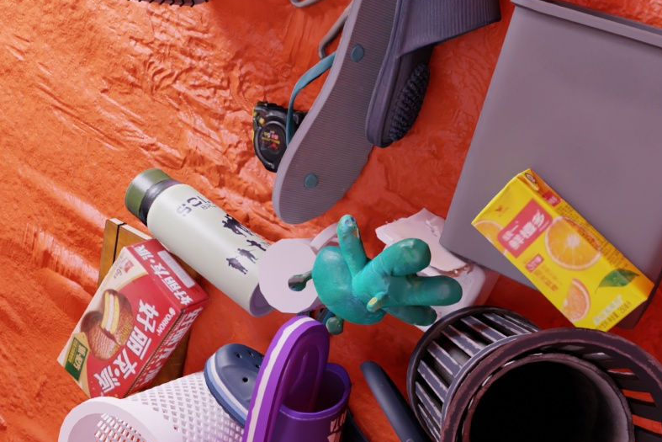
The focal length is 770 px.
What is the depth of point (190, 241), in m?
0.864
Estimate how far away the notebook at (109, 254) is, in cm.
105.2
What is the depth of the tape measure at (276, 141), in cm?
83.7
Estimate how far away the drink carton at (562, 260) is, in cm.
60.9
